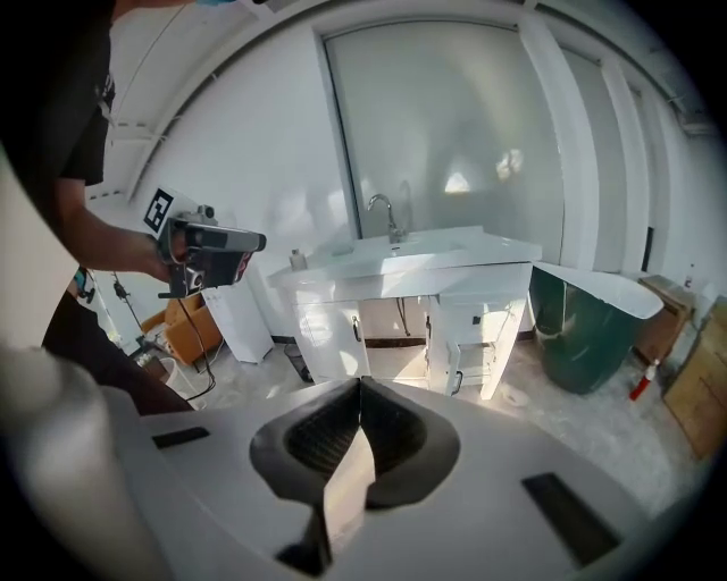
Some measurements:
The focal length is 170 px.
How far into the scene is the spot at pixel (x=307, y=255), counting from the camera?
Roughly 108.6 cm.
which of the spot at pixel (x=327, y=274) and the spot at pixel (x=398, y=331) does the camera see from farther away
The spot at pixel (x=398, y=331).
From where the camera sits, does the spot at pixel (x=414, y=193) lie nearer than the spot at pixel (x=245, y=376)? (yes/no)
Yes.
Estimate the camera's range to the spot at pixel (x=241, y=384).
Roughly 106.0 cm.
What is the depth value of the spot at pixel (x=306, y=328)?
Roughly 72.8 cm.
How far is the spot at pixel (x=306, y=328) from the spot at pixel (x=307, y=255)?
Roughly 54.6 cm.
